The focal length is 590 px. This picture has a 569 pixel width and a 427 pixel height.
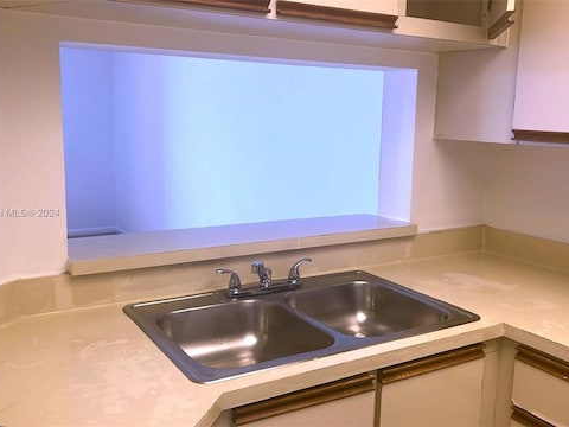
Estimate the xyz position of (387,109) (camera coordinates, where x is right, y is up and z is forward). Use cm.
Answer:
(38, 38, 217)

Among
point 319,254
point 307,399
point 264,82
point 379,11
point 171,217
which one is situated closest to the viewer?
point 307,399

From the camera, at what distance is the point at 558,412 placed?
1449 mm

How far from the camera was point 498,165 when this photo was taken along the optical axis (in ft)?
7.40

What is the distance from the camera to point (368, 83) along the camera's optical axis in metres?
2.39

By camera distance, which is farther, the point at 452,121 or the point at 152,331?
the point at 452,121

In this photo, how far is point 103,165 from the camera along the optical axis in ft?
19.4

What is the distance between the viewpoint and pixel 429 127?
2.11 m

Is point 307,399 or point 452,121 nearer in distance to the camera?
point 307,399

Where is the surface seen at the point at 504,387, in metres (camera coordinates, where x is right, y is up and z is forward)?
(0.60, -0.47, 1.59)

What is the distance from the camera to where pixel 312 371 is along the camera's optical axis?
124cm

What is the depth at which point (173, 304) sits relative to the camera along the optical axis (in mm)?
1613

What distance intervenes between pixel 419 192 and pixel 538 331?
78 centimetres

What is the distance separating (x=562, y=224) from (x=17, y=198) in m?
1.74

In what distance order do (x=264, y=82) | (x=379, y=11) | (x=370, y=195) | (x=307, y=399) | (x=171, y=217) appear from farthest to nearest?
(x=171, y=217)
(x=264, y=82)
(x=370, y=195)
(x=379, y=11)
(x=307, y=399)

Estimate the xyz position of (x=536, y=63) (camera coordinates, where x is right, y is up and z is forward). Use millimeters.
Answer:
(733, 437, 1700)

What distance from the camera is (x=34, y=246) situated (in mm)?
1498

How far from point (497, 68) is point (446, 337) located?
0.89 m

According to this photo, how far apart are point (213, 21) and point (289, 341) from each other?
87cm

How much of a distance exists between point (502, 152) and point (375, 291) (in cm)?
82

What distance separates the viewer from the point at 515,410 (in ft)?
5.14

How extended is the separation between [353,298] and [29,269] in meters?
0.96

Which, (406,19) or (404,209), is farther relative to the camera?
(404,209)
